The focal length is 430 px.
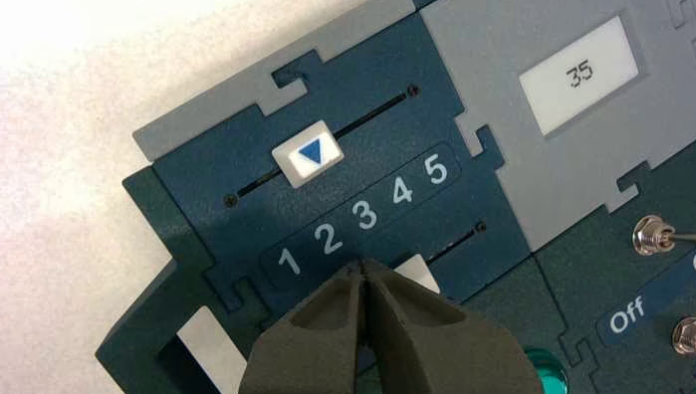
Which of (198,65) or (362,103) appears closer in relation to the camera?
(362,103)

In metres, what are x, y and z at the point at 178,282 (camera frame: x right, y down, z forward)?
(-0.054, 0.027, 0.135)

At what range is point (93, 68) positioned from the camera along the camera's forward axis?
19.8cm

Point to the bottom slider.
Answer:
(417,274)

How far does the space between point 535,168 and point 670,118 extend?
0.066 metres

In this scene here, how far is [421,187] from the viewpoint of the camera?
154 millimetres

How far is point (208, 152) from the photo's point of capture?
0.133m

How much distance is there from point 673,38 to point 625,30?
23mm

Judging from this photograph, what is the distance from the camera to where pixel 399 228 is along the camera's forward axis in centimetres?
15.3

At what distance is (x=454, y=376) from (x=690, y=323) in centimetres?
18.2

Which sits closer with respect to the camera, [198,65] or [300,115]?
[300,115]

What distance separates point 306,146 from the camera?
12.5 cm

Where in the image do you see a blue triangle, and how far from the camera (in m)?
(309,154), 0.126 m

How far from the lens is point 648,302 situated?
0.188 metres

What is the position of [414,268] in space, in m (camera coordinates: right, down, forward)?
(0.024, 0.025, 0.155)

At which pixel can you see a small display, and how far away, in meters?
(580, 73), 0.168 meters

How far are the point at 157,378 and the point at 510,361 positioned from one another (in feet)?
0.375

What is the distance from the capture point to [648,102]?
0.580 feet

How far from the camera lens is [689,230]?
0.189 metres

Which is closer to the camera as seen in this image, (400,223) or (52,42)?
(400,223)
